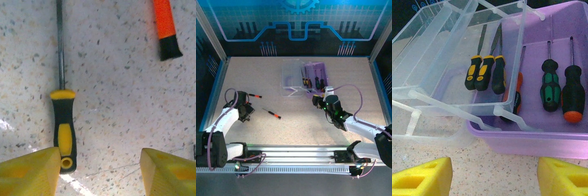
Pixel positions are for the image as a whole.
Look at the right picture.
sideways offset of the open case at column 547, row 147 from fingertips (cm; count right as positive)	5.9
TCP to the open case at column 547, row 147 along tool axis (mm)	74
